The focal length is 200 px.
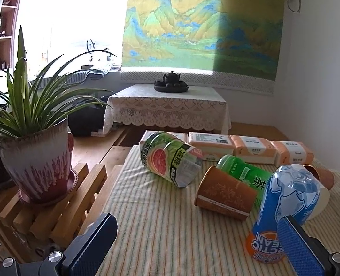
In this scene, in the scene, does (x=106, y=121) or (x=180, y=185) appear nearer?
(x=180, y=185)

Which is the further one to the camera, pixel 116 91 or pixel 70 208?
pixel 116 91

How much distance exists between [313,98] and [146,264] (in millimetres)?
1536

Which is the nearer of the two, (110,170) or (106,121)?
(110,170)

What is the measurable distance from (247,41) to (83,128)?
5.179 feet

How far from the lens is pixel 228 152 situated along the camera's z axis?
18.02 inches

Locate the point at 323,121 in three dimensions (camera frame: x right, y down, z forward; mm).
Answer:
(1053, -141, 1056)

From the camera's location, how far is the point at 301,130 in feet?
4.40

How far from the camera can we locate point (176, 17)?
1.53 m

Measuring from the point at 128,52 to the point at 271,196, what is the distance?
1.80 metres

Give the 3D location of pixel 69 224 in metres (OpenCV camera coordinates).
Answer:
(-0.181, 0.144, 0.288)

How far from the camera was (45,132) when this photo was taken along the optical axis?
0.915 feet

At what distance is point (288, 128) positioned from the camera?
1.56 m

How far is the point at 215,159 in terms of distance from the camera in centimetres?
46.4

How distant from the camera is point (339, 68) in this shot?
85.9 centimetres

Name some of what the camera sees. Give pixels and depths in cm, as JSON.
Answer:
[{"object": "grapefruit-label bottle", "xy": [169, 163], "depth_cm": 34.2}, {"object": "green bottle", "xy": [245, 175], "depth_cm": 31.5}, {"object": "potted plant", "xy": [37, 169], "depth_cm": 27.5}, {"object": "white cup", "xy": [323, 200], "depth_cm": 25.0}, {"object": "blue-and-orange bottle", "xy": [283, 211], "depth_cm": 17.3}]

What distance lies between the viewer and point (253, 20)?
1465mm

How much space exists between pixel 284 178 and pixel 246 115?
178.1 centimetres
